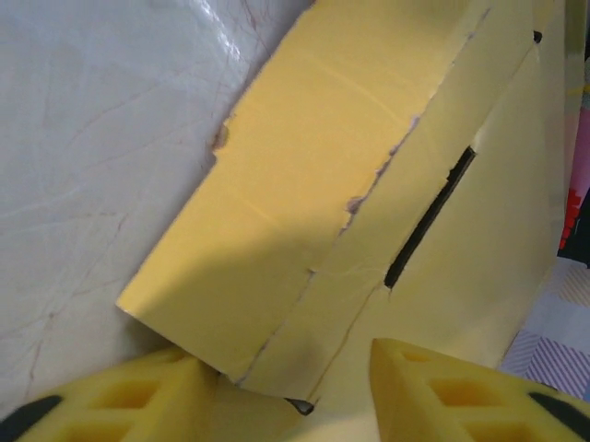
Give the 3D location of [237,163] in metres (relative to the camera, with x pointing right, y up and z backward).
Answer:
(-0.011, 0.013, -0.079)

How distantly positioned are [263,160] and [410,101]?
0.036 m

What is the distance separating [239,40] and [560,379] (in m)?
0.787

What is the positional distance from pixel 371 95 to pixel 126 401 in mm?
83

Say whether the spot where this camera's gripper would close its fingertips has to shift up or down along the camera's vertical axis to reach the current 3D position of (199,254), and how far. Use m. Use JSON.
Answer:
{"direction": "up", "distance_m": 0.028}

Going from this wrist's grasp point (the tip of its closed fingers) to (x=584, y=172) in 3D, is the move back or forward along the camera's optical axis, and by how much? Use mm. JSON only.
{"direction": "forward", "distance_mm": 251}

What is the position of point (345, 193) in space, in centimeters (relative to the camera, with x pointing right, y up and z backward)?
(1.2, 0.6, -8.0)

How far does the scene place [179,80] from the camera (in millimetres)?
74

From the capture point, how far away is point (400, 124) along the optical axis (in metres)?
0.081

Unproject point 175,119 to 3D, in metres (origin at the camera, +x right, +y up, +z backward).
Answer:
(-0.024, 0.021, -0.075)

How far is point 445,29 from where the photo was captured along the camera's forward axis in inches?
3.20

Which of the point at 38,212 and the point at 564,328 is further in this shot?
the point at 564,328

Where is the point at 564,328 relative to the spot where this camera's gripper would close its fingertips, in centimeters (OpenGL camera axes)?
(51.0, -16.2, -57.2)

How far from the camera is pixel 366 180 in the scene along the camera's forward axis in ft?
0.264

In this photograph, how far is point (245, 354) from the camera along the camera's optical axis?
0.261 ft

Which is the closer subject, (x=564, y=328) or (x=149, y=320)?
(x=149, y=320)

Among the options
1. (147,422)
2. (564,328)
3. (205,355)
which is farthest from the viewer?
(564,328)

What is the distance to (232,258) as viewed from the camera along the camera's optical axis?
0.253 ft

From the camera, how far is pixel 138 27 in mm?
66

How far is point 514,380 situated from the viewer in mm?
68

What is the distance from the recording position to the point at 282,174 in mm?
79

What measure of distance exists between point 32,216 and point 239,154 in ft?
0.132

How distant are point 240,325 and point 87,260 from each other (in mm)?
33

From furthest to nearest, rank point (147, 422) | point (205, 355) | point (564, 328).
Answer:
point (564, 328), point (205, 355), point (147, 422)

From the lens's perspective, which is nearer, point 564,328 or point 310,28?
point 310,28

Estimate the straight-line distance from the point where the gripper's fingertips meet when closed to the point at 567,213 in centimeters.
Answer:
36.8

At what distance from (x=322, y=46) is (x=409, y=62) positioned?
0.066ft
